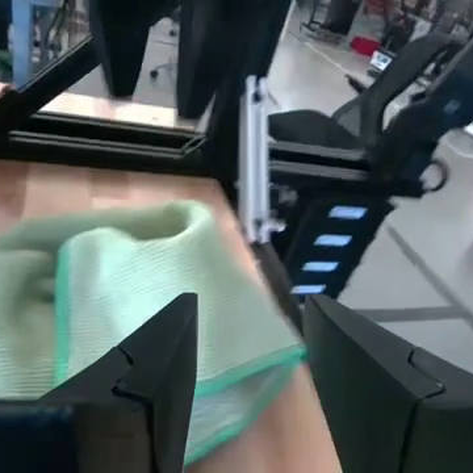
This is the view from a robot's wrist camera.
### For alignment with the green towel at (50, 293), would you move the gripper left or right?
left

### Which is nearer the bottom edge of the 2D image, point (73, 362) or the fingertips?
point (73, 362)

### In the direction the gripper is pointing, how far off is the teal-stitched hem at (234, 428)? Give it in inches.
2.8

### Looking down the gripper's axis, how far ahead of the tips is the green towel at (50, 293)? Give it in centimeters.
9.0

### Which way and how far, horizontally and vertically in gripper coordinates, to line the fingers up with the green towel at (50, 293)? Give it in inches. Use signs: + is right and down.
(-3.7, 1.6)

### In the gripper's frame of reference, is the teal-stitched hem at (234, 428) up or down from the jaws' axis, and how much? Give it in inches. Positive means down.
4.2

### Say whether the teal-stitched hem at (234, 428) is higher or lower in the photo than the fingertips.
lower

